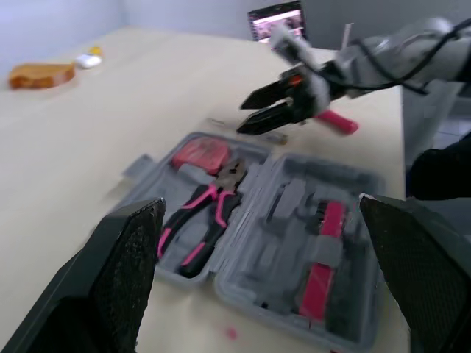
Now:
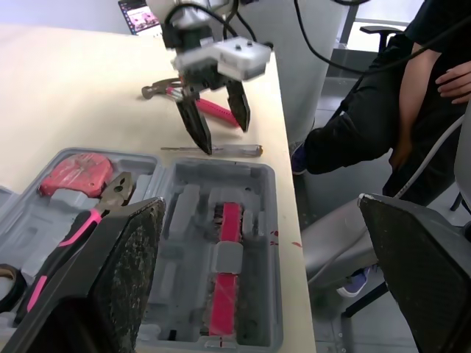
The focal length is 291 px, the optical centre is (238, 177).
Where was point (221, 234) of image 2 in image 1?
[322, 229]
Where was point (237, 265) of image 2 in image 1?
[334, 260]
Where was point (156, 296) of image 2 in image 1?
[254, 269]
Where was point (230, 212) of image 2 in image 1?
[333, 210]
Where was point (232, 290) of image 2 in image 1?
[327, 281]
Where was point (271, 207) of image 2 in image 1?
hidden
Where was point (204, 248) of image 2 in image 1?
[304, 238]
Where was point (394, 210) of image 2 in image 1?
on the gripper
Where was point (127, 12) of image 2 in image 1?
[254, 22]
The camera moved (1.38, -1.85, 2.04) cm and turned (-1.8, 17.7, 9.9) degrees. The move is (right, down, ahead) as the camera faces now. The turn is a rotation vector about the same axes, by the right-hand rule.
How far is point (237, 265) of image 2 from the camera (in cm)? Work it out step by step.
Match in image 1: (334, 260)
Lens distortion: small
With the camera's turn undone = (334, 260) rotated by (1.8, -17.7, -9.9) degrees = (252, 237)
Parallax in y = 237 - 265 = -28 px
Pixels from centre = 237 - 177 = 60 px
Depth = (focal length * move down - pixels from centre * move ahead) / parallax = (291 * (-1.85) - 60 * 2.04) / (-28) = (-538.35 - 122.4) / (-28) = -660.75 / (-28) = 23.6 cm
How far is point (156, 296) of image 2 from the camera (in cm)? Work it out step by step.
Match in image 1: (254, 269)
Lens distortion: small
With the camera's turn undone = (254, 269) rotated by (1.8, -17.7, -9.9) degrees = (179, 265)
Parallax in y = 265 - 296 = -31 px
Pixels from centre = 265 - 177 = 88 px
Depth = (focal length * move down - pixels from centre * move ahead) / parallax = (291 * (-1.85) - 88 * 2.04) / (-31) = (-538.35 - 179.52) / (-31) = -717.87 / (-31) = 23.2 cm
